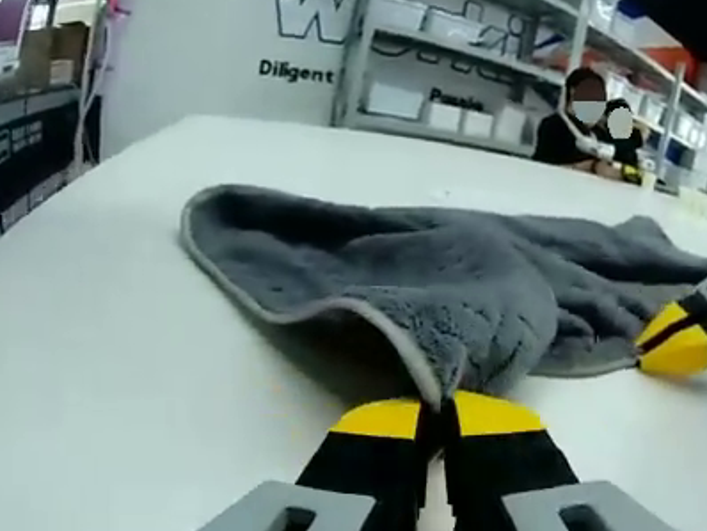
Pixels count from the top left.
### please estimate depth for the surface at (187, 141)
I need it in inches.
Estimated at 23.4 in.

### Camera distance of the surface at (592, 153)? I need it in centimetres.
About 136.5 cm from the camera.

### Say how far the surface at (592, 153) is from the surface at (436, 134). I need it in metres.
That's roughly 1.152 m.

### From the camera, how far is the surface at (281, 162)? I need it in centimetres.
Roughly 53.4 cm from the viewpoint.

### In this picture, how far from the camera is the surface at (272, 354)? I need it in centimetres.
The surface at (272, 354) sits about 17.8 cm away.

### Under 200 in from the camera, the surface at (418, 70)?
yep

